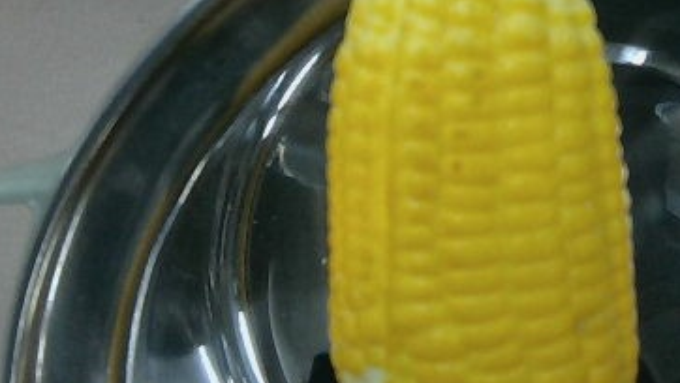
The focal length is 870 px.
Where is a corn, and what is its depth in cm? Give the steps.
Location: (485, 321)
Edge pixels: (327, 152), (618, 149)
Span in the image = sqrt((618 - 327)^2 + (152 - 149)^2) = 291 px
Actual span: about 4.5 cm
Depth = focal length * actual span / span in the image = 870 * 4.5 / 291 = 13.5 cm
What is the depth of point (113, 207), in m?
0.159
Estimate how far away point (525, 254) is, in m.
0.128
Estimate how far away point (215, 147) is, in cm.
16.9
